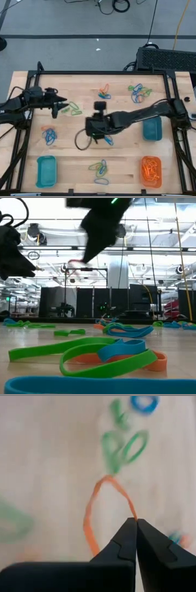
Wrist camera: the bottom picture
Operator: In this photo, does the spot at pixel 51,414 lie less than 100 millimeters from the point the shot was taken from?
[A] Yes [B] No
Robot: B
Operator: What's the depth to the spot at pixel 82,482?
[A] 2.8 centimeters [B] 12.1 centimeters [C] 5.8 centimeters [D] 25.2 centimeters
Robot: D
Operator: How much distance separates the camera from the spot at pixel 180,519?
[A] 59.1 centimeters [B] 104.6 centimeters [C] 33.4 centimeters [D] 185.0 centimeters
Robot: C
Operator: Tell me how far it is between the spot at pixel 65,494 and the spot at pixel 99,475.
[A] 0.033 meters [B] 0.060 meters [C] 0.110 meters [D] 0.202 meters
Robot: B
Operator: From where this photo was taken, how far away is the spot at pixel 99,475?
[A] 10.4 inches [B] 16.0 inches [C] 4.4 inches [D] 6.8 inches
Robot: A
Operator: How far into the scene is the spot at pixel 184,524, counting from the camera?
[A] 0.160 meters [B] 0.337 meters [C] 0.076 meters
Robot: B
